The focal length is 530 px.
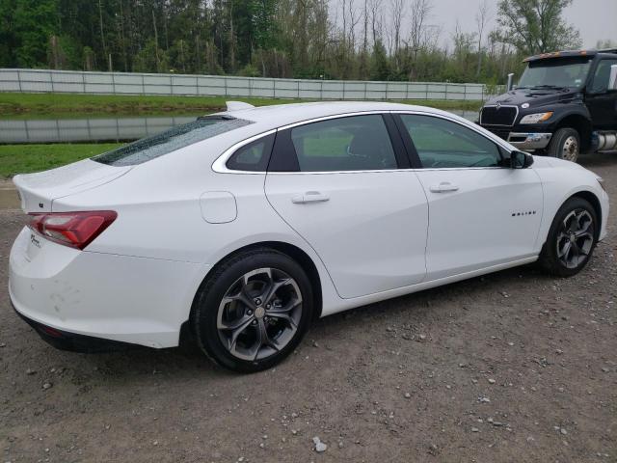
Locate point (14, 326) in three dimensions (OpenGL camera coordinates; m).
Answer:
(-2.09, -0.67, -3.76)

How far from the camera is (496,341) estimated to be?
3.52 metres

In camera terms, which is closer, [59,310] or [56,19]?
[59,310]

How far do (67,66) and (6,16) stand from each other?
42.0 ft

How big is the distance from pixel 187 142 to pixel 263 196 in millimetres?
591

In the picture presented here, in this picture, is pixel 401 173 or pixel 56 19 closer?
pixel 401 173

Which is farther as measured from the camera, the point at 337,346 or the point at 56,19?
the point at 56,19

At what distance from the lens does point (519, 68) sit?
42844mm

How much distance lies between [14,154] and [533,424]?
10.2m

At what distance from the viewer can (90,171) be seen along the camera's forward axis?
10.1ft

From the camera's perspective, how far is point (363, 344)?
350 cm

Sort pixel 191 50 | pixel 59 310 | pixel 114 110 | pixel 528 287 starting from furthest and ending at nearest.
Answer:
pixel 191 50, pixel 114 110, pixel 528 287, pixel 59 310

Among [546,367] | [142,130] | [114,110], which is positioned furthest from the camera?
[114,110]

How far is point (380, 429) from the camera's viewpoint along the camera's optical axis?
2.63 metres

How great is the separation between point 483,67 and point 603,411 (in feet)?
162

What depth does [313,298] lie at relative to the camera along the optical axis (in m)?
3.34

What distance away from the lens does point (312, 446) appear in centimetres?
252

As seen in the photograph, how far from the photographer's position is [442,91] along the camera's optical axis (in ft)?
126

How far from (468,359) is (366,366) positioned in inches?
25.3

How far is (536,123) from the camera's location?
32.0 ft

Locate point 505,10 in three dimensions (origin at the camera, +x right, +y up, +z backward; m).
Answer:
(18.05, 20.26, -48.41)

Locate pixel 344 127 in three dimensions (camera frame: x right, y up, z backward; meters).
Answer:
(0.24, 0.70, -3.58)

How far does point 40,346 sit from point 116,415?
3.48ft
